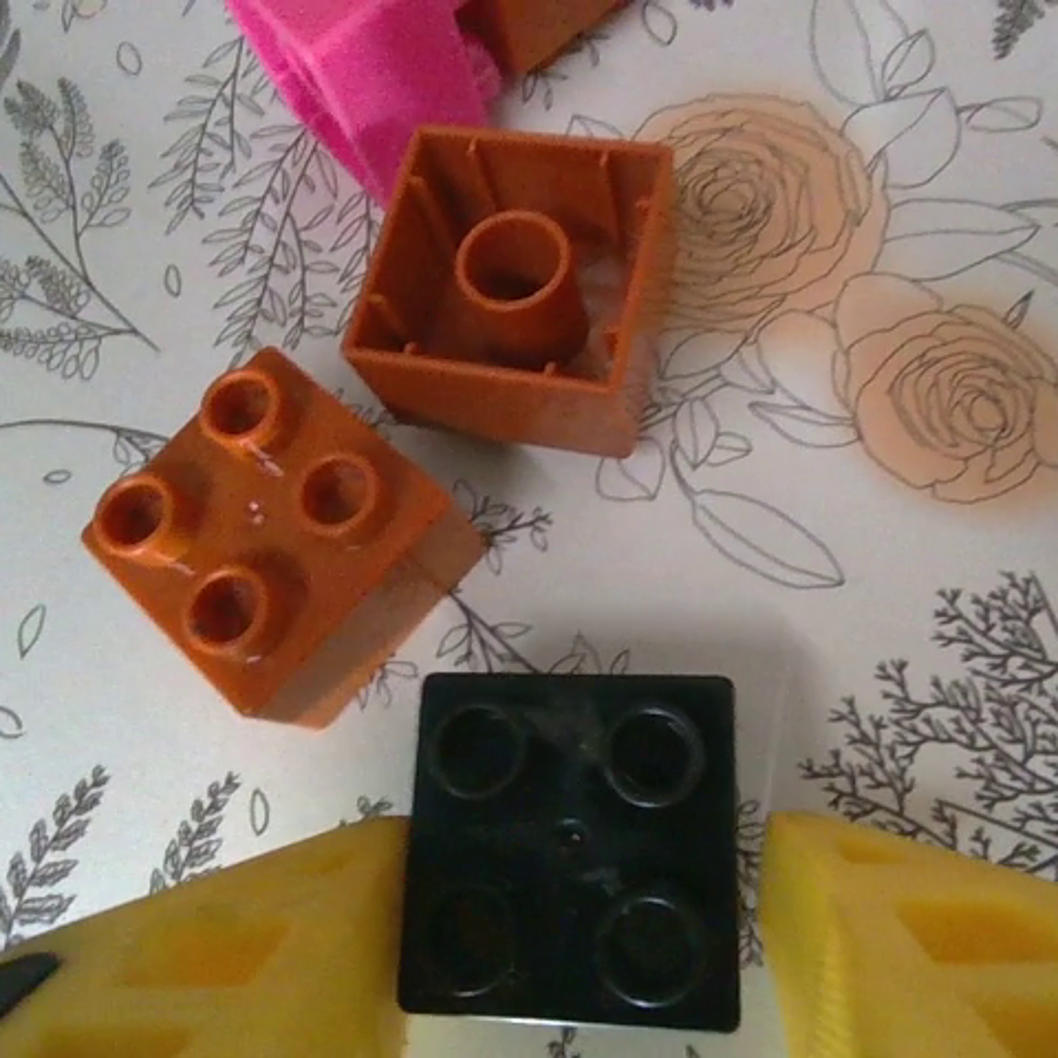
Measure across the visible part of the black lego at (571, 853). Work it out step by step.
Physical span ≈ 3.3 cm
Edge pixels: (405, 851), (736, 855)
Span in pixels = √((736 - 405)² + (855 - 851)²) = 331 px
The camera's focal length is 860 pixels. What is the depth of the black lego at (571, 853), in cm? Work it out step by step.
Distance = focal length · physical span / span in pixels = 860 · 3.3 / 331 = 8.6 cm
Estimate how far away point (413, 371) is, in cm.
9.3
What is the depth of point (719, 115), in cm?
12.6
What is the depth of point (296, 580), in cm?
9.1
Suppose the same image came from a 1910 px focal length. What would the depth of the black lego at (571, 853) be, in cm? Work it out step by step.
Distance = focal length · physical span / span in pixels = 1910 · 3.3 / 331 = 19.0 cm
